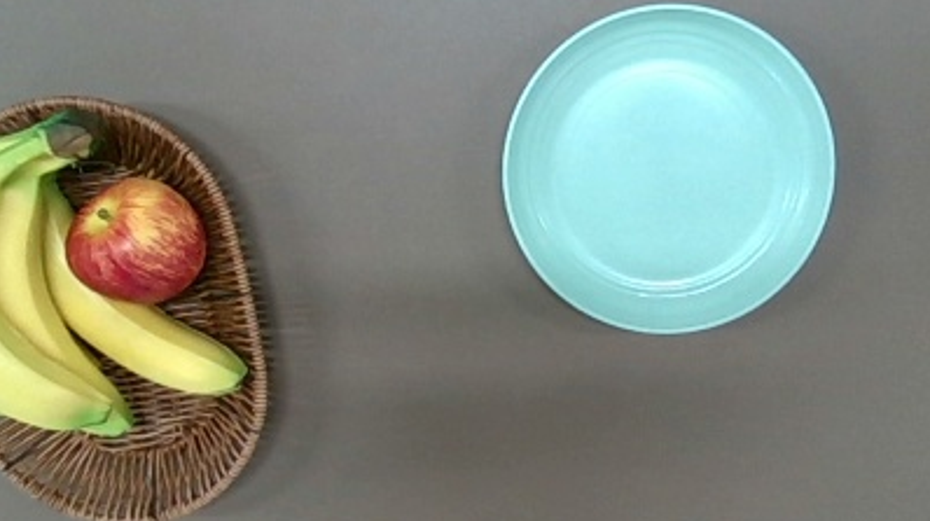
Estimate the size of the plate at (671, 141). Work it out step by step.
True size ≈ 19.5 cm
Opposite edges: (503, 169), (833, 169)
Apparent size = 833 - 503 = 330 px
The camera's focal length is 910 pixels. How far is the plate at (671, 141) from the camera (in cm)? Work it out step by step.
Depth = focal length · true size / apparent size = 910 · 19.5 / 330 = 53.8 cm
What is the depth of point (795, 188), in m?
0.547
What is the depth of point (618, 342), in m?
0.582
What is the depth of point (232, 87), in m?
0.571
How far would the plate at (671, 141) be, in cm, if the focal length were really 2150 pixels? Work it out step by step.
Depth = focal length · true size / apparent size = 2150 · 19.5 / 330 = 127.0 cm
